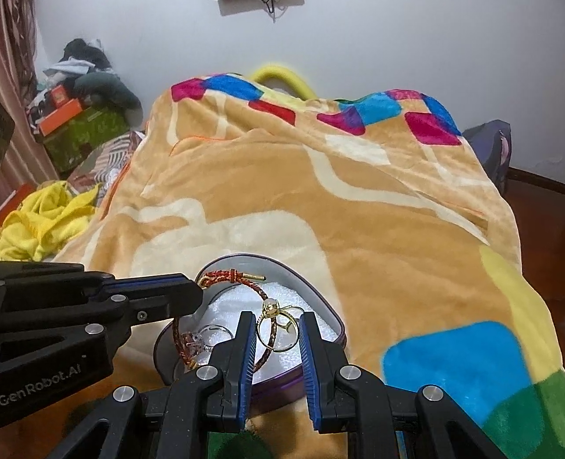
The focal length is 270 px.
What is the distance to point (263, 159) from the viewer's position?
28.5 cm

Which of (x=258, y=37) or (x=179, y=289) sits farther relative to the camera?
(x=258, y=37)

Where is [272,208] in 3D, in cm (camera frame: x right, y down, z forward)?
(-0.9, -1.9, 24.3)

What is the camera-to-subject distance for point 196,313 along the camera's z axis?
0.491ft

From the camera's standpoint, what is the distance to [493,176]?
0.964m

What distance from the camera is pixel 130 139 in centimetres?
92.2

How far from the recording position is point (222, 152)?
30.4cm

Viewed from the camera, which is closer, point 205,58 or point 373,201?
point 373,201

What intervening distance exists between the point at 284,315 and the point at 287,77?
1.331 meters

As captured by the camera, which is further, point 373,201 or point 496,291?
point 373,201

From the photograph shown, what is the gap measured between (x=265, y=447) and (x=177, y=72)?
5.528 feet

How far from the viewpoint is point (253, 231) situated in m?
0.233

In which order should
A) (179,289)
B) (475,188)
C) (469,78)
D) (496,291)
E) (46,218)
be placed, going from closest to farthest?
(179,289)
(496,291)
(475,188)
(46,218)
(469,78)

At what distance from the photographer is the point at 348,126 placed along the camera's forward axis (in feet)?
1.948

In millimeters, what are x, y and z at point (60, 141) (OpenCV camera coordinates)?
(-1335, -578, 1183)

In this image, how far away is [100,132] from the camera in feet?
4.347

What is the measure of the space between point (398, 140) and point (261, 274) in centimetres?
48.4

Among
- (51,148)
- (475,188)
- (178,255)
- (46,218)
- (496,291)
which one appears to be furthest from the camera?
(51,148)

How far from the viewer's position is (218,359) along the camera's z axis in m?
0.084

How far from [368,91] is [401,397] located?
1415 millimetres

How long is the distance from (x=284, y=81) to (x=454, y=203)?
1.150m

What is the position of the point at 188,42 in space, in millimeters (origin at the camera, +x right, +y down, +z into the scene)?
(-492, -1038, 1161)

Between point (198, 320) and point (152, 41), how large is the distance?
5.547 feet
